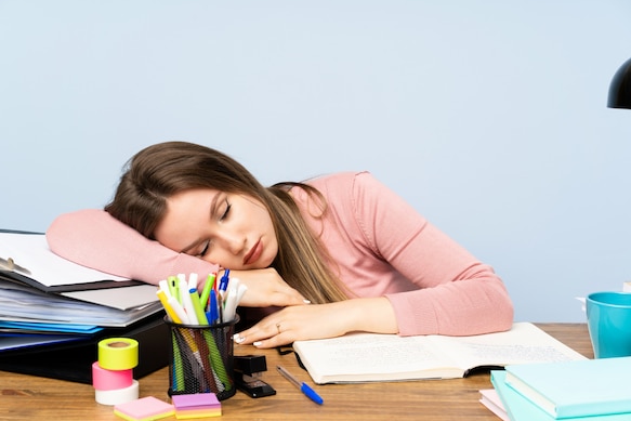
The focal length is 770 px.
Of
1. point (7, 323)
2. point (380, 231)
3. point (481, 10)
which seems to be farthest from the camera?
point (481, 10)

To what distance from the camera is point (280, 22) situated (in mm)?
2399

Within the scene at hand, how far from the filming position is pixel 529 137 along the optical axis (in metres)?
2.44

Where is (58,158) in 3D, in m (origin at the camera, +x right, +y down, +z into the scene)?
(-0.83, -0.17, 2.49)

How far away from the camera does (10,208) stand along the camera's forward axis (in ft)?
8.28

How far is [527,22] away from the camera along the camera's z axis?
2390mm

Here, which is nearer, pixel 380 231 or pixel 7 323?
pixel 7 323

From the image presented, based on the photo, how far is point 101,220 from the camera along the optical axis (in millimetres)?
1414

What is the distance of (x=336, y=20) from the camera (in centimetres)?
239

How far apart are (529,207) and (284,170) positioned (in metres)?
0.79

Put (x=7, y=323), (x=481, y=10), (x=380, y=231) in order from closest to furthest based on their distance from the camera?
(x=7, y=323) < (x=380, y=231) < (x=481, y=10)

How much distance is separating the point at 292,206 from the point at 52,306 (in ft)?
2.02

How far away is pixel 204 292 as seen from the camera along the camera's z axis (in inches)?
36.5

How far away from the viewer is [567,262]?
8.14 feet

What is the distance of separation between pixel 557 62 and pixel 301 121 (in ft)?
2.69

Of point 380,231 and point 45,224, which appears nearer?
point 380,231

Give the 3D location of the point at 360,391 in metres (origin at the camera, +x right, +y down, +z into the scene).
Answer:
(0.06, 0.22, 0.94)

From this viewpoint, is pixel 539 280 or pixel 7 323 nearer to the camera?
pixel 7 323

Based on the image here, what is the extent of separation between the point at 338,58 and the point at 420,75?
0.86ft

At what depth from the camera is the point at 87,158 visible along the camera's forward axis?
2.48 meters

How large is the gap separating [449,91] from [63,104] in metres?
1.23

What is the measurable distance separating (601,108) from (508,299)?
1.38m

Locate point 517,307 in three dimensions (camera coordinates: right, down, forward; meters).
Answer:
(0.65, 0.31, 2.49)
